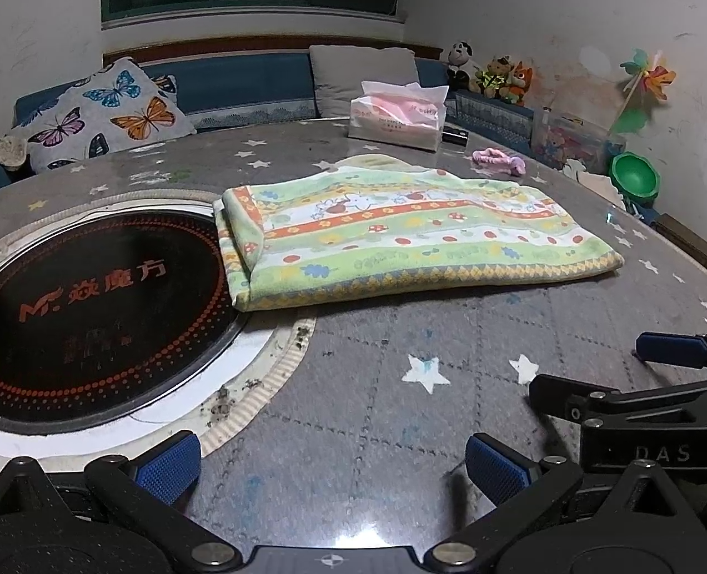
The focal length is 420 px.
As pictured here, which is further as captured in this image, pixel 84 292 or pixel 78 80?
pixel 78 80

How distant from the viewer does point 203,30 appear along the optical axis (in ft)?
6.322

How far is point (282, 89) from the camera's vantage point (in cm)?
178.8

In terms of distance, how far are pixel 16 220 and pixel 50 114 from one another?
1.244 m

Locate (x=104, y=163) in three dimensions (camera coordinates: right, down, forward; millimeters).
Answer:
(-308, -165, 433)

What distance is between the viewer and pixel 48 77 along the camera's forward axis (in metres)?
1.269

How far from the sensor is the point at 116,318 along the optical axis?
21.5 centimetres

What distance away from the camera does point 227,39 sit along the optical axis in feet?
6.045

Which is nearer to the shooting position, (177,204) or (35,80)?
(177,204)

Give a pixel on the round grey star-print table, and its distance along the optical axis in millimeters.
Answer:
(386,400), 183 millimeters

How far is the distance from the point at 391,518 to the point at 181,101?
185.5 centimetres

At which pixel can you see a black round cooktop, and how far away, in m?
[87, 322], 0.210 m

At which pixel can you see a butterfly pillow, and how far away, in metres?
(109,117), 1.194 metres

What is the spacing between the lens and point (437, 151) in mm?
524

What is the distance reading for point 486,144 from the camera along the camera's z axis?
610mm

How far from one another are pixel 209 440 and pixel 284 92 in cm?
194.3

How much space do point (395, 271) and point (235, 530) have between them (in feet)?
0.517

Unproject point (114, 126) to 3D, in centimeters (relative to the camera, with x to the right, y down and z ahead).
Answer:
(-82.6, -59.3, 119.7)

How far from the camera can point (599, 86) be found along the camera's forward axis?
5.200ft

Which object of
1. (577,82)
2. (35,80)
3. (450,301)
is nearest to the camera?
(450,301)
